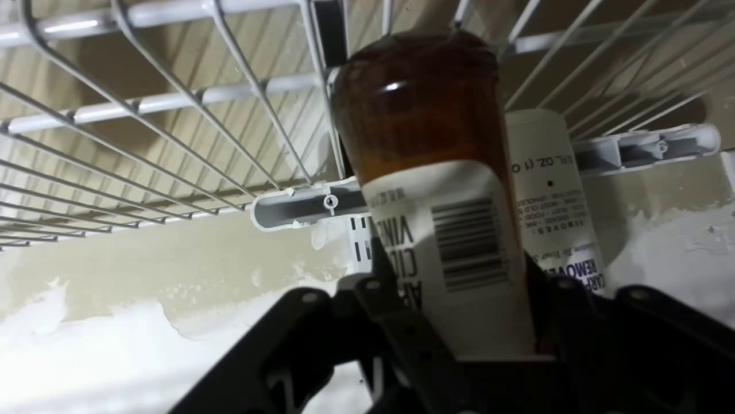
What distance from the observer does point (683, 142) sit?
0.389 m

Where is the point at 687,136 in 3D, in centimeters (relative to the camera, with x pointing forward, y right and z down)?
(39.0, 29.4, -6.7)

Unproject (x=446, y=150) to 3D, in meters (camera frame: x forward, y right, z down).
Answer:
(0.125, 0.023, -0.017)

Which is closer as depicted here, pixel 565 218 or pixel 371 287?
pixel 371 287

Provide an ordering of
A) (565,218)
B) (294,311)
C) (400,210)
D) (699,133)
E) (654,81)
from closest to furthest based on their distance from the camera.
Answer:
(294,311) < (400,210) < (565,218) < (699,133) < (654,81)

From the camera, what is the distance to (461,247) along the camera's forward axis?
0.126 meters

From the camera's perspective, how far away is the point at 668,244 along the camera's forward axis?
1.442 ft

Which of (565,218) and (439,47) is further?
(565,218)

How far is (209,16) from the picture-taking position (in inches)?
4.77

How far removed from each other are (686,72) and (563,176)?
356 mm

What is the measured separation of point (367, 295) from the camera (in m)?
0.119

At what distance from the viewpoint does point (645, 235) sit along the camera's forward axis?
0.441 metres

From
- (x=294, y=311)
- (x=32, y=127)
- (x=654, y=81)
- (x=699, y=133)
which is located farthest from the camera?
(x=654, y=81)

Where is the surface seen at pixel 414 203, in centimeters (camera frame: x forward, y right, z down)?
(12.8, 1.4, -0.2)

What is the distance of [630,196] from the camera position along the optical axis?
1.466 ft

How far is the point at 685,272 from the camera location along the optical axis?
43.5 centimetres

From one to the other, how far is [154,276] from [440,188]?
38.5 centimetres

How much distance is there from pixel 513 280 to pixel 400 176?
0.047 m

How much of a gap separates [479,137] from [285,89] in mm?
84

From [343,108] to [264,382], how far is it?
0.086 m

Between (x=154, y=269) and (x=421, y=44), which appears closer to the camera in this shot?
(x=421, y=44)

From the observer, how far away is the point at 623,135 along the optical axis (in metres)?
0.376

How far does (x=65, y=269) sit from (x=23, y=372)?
0.339 ft
